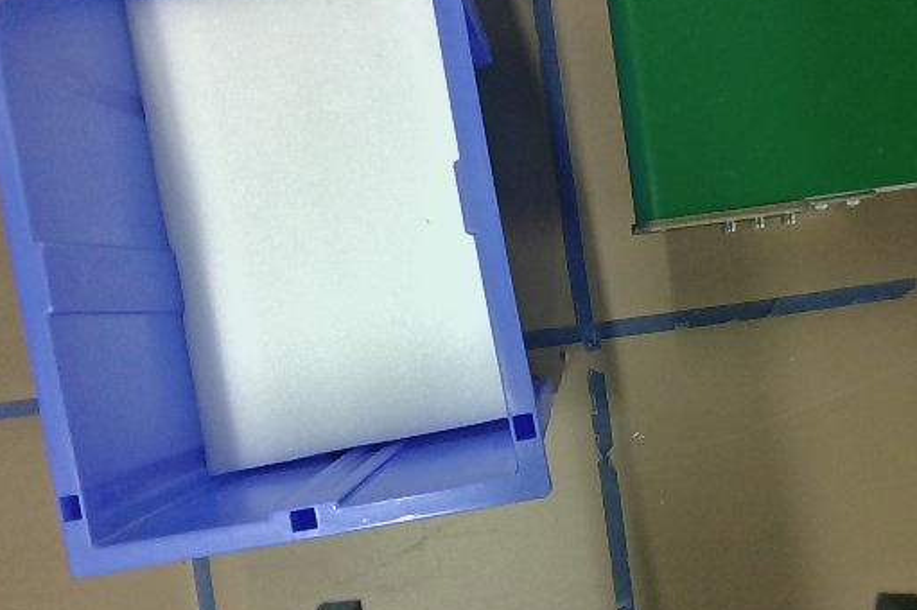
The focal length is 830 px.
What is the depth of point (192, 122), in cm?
43.7
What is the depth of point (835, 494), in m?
0.463
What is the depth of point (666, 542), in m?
0.469
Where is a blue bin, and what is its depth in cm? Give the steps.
Pixel: (139, 497)
Edge pixels: (12, 251), (489, 166)
Span in the image = sqrt((489 - 12)**2 + (251 - 166)**2) = 485 px
Real span ~ 20.1 cm
Distance = focal length * real span / span in the image = 830 * 20.1 / 485 = 34.4 cm
